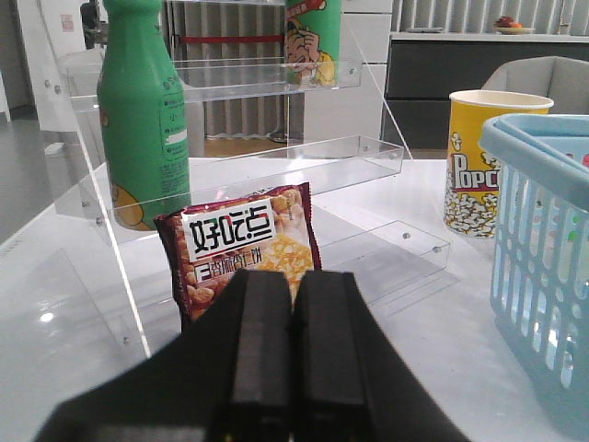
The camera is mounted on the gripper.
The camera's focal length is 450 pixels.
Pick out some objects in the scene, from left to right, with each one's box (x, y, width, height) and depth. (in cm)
- green bottle: [98, 0, 93, 230]; 33.9 cm
- brown snack packet: [155, 182, 166, 146]; 38.7 cm
- green bottle: [285, 0, 56, 86]; 51.7 cm
- yellow paper cup: [445, 90, 109, 148]; 58.0 cm
- blue plastic basket: [480, 114, 109, 326]; 34.1 cm
- gray chair: [482, 56, 107, 58]; 163.1 cm

